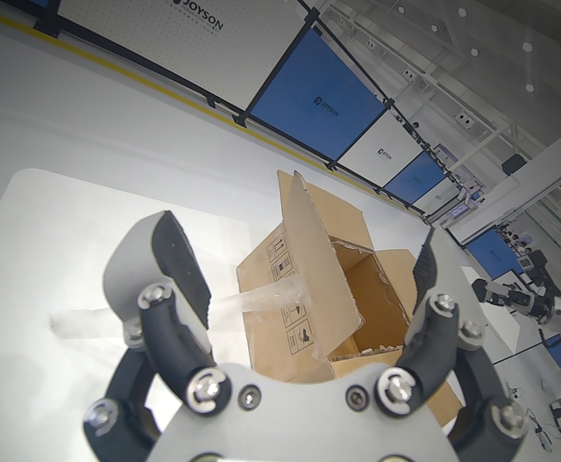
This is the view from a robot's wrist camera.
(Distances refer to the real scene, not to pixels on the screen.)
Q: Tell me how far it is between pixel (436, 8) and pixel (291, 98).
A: 19ft.
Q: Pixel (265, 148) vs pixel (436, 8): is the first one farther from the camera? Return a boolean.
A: False
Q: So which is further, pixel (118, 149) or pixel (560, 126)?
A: Pixel (560, 126).
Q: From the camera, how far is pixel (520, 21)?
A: 13ft.
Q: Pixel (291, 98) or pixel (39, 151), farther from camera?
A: Pixel (291, 98).
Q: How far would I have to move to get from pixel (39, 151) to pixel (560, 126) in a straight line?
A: 24ft.
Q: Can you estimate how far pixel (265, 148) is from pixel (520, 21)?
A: 19ft.
